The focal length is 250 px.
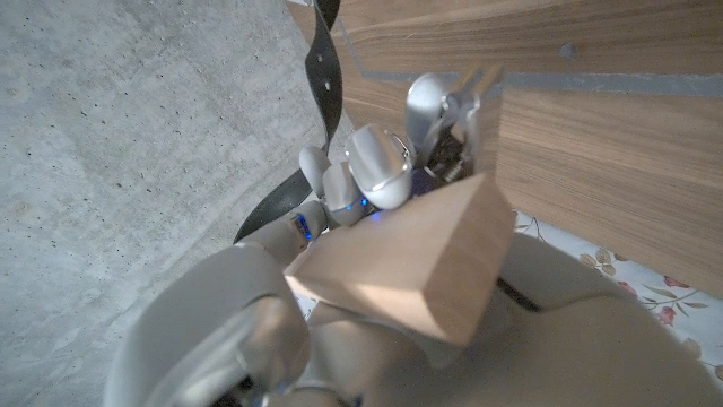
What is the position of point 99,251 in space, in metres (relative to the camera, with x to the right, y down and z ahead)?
(-0.658, 0.099, 0.647)

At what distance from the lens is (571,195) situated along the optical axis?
0.374 metres

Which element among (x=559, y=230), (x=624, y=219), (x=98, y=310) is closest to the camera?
(x=624, y=219)

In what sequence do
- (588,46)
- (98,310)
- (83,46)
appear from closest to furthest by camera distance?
(588,46) → (83,46) → (98,310)

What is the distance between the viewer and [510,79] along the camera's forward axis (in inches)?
12.68

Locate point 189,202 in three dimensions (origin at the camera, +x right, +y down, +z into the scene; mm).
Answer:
(-473, -17, 713)

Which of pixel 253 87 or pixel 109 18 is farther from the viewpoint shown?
pixel 253 87

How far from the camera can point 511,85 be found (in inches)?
12.85

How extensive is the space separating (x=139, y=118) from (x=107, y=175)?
0.489 ft

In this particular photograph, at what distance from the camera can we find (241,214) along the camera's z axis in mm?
801

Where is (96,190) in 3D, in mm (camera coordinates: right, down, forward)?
(-616, -42, 597)

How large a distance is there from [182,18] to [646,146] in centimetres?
82.6

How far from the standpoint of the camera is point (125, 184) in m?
0.622

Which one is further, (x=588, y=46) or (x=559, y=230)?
(x=559, y=230)

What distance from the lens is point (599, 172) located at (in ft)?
1.041

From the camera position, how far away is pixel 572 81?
27.0 cm

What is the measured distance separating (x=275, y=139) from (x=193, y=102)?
21.8 cm

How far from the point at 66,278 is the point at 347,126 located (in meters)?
0.857

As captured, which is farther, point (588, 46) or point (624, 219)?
point (624, 219)

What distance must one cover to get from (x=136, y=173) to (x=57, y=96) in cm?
18.2

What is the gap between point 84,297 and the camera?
2.191ft

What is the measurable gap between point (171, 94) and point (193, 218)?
0.309 metres

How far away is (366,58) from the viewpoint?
0.545 metres
